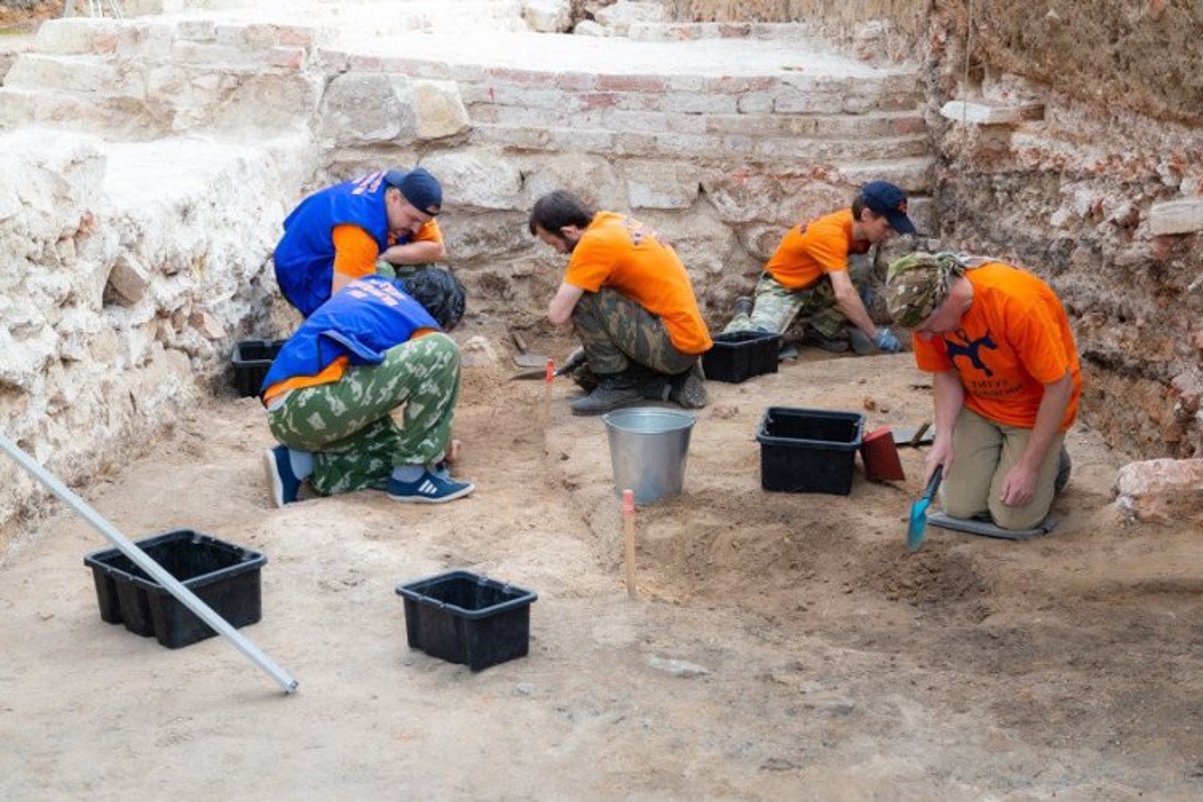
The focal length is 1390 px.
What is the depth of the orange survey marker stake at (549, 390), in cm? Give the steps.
Edge pixels: (552, 359), (546, 428)
Real size ≈ 31.9 cm
Size in the image = √((552 - 546)² + (428 - 359)²) = 69 px
Depth = focal length × real size / size in the image = 1390 × 31.9 / 69 = 642.6 cm
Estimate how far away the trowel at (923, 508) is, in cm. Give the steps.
Edge pixels: (938, 465), (911, 550)
Real size ≈ 30.4 cm
Size in the image = √((938 - 911)² + (550 - 465)²) = 89 px
Depth = focal length × real size / size in the image = 1390 × 30.4 / 89 = 474.8 cm
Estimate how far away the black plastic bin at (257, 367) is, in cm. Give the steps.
Edge pixels: (267, 339), (240, 396)
Real size ≈ 30.2 cm
Size in the image = √((267 - 240)² + (396 - 339)²) = 63 px
Depth = focal length × real size / size in the image = 1390 × 30.2 / 63 = 666.3 cm
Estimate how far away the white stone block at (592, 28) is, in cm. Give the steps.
Edge pixels: (573, 27), (607, 30)
Real size ≈ 32.7 cm
Size in the image = √((607 - 573)² + (30 - 27)²) = 34 px
Depth = focal length × real size / size in the image = 1390 × 32.7 / 34 = 1336.9 cm
